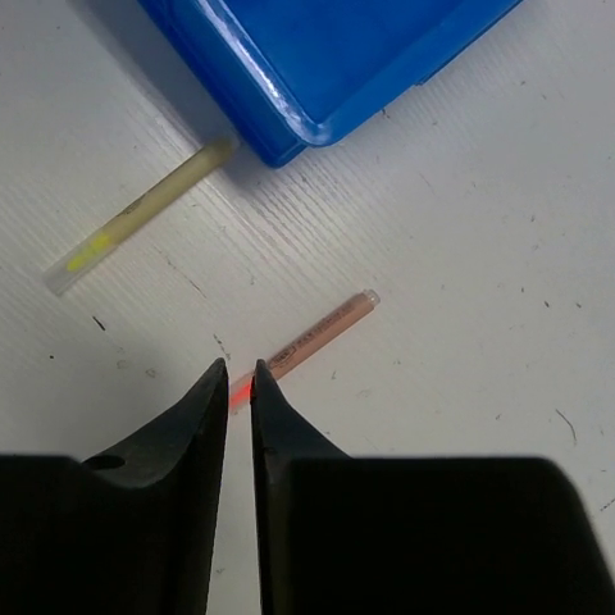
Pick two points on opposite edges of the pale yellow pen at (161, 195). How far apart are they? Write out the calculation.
Real size ~ 12.0 cm
Endpoints: (47, 286), (234, 138)
Size in pixels = sqrt((234 - 47)**2 + (286 - 138)**2) = 238 px
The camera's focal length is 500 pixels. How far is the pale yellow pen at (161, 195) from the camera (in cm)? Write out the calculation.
Distance from the camera = focal length * real size / size in pixels = 500 * 12.0 / 238 = 25.2 cm
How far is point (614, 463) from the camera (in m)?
0.322
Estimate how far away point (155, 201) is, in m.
0.250
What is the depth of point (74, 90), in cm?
24.3
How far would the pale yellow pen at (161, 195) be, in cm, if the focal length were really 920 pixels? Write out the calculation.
Distance from the camera = focal length * real size / size in pixels = 920 * 12.0 / 238 = 46.4 cm
